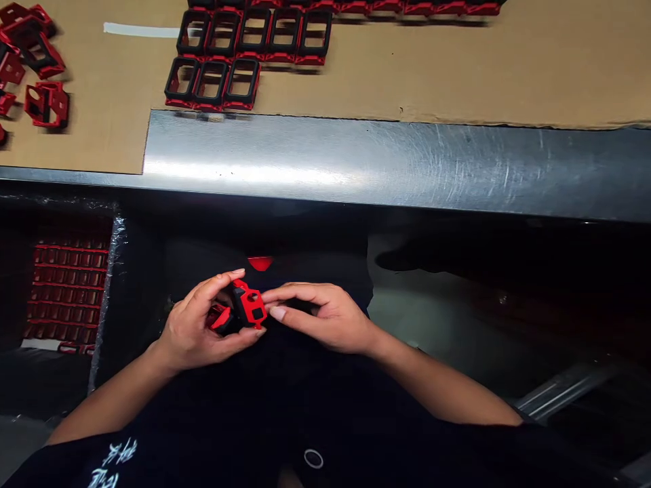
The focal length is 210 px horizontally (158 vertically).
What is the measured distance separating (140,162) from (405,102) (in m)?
0.305

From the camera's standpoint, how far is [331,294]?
0.231 meters

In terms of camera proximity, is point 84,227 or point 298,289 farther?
point 84,227

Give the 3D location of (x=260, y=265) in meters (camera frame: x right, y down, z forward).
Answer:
(-0.152, 0.072, 0.515)

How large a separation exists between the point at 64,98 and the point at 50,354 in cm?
77.8

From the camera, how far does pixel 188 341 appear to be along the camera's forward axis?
0.170m

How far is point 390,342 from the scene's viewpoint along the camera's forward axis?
25.6 cm

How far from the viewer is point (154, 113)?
18.7 cm

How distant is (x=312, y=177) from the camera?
0.253 m

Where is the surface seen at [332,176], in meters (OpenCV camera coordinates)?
(0.006, -0.101, 0.259)

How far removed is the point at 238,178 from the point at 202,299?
17.7cm

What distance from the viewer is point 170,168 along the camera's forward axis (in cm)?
19.7

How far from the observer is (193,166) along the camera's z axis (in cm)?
20.7

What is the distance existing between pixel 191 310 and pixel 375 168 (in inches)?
10.94

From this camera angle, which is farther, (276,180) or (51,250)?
(51,250)

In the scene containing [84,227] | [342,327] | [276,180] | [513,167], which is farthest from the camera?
[84,227]

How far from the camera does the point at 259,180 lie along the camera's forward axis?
0.232 meters

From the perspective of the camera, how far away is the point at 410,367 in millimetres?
261

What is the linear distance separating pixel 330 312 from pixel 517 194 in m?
0.268

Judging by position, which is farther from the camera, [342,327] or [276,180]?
[276,180]

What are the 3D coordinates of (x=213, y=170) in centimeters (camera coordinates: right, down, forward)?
(-12.1, -11.2, 21.4)

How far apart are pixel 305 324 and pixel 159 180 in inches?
9.97

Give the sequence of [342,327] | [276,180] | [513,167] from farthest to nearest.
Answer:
[513,167]
[276,180]
[342,327]
